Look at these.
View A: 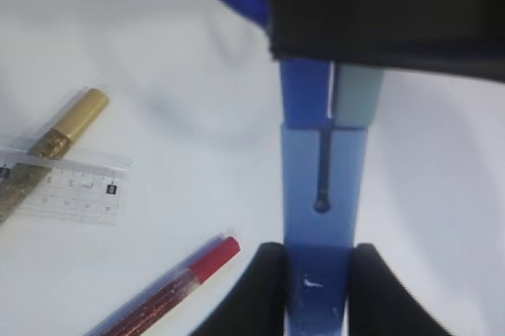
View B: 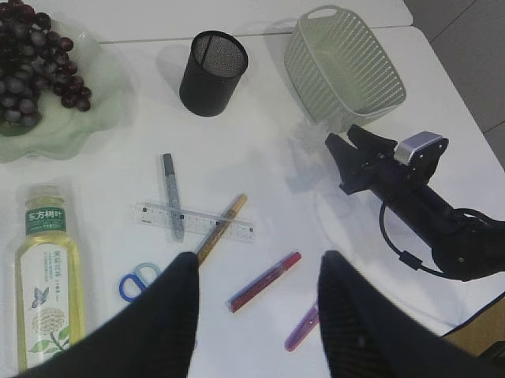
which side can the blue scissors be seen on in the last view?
Left

